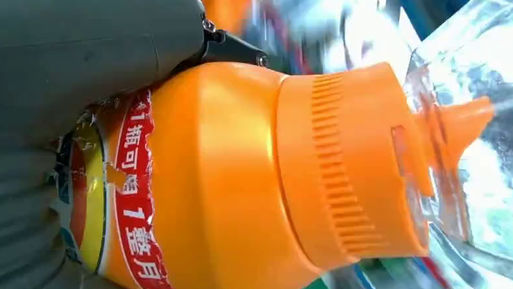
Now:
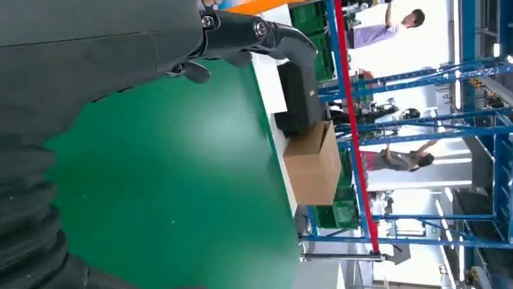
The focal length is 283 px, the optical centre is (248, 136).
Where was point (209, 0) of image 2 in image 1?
hidden
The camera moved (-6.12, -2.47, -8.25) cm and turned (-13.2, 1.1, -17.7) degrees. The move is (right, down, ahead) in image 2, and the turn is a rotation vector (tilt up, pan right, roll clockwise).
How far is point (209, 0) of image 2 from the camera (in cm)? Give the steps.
Same point in image 1: hidden, so can't triangulate
Estimated depth ~ 43.7 cm
